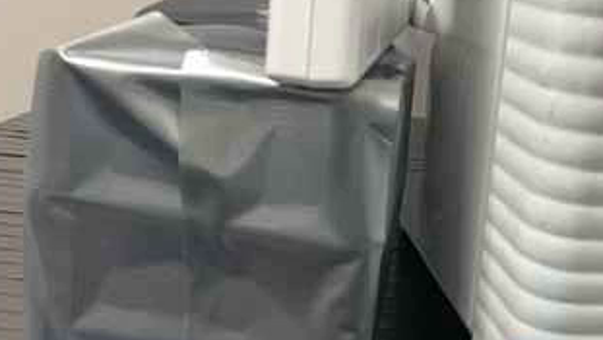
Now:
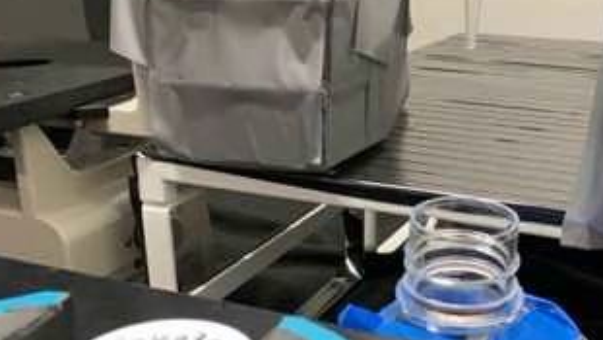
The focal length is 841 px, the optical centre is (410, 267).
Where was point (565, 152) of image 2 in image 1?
hidden
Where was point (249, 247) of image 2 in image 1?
out of view
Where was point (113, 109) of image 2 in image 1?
out of view
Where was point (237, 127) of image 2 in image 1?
out of view
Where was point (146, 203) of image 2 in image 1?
out of view
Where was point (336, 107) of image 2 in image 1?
out of view
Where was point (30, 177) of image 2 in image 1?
out of view
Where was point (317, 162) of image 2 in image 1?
out of view
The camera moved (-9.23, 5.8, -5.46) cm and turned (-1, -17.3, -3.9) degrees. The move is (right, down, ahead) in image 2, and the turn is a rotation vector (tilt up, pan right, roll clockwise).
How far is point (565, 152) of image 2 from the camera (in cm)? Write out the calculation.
Match in image 1: hidden, so can't triangulate
Estimated depth ≈ 41.8 cm
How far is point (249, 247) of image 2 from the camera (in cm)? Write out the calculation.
Match in image 1: out of view, so can't triangulate
Estimated depth ≈ 55.2 cm
